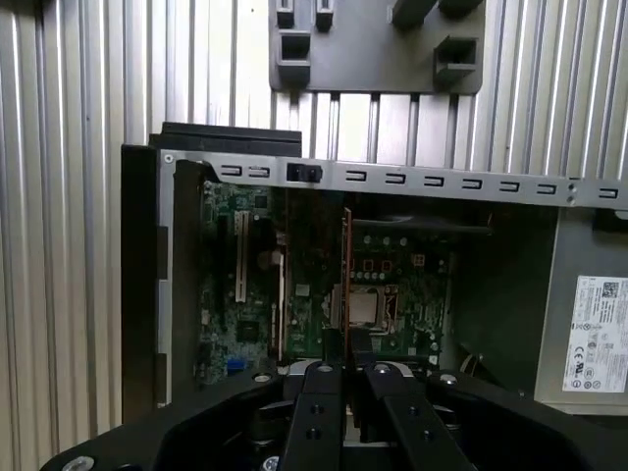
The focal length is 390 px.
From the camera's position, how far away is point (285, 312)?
371 millimetres

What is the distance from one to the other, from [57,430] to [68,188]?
0.835ft

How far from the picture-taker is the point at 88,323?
39.1 centimetres

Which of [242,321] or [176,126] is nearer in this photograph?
[176,126]

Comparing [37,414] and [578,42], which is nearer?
[578,42]

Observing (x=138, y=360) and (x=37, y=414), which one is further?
(x=37, y=414)

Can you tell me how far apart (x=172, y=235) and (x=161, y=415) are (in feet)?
0.472

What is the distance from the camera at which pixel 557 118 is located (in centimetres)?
38.4

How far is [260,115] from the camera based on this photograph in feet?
1.226

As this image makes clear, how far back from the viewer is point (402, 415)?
93 millimetres

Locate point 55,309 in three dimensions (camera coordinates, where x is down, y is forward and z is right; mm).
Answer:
(71, 388, -262)

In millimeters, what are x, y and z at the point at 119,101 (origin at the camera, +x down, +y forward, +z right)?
(-131, 366, -186)

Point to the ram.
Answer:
[345,266]

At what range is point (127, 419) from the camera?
0.229m

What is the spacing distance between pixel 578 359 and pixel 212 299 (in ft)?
0.996

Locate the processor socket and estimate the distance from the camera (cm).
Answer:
(365, 307), 38.3 cm

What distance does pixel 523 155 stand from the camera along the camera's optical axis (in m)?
0.387

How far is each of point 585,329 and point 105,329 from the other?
1.366 ft

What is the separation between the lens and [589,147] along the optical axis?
388mm
